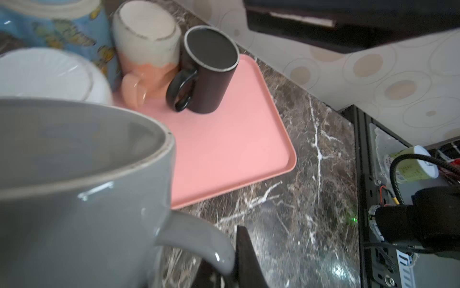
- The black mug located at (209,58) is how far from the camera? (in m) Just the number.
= 0.215
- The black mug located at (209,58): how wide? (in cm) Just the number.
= 7.1
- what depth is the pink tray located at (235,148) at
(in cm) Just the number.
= 28.8
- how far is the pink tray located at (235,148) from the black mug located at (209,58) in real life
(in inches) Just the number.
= 5.5
